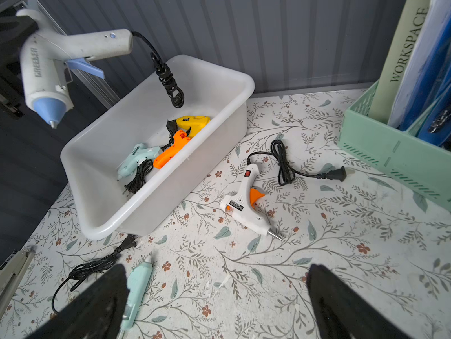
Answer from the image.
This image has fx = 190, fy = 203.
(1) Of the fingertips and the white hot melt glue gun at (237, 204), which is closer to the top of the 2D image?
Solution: the white hot melt glue gun at (237, 204)
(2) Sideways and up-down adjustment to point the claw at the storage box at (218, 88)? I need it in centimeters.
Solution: left: 0.9, up: 3.8
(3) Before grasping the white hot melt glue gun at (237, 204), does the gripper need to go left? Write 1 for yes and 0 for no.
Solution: 0
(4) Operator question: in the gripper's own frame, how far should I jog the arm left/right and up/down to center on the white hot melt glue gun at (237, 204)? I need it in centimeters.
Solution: right: 2.9, down: 13.2
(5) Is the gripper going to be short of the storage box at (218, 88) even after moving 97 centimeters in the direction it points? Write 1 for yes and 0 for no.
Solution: 0
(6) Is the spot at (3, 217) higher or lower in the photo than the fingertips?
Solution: higher
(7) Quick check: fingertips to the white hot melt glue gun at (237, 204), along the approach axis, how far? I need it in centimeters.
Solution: 22.9
